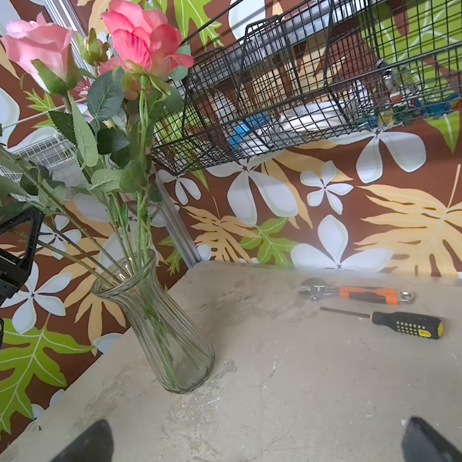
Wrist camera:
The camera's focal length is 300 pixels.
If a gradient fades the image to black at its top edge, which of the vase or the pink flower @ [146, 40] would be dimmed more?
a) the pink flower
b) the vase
a
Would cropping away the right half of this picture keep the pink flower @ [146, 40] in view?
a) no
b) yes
b
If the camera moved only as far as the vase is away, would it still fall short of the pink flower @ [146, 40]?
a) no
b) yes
a
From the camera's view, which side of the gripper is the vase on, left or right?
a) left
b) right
a
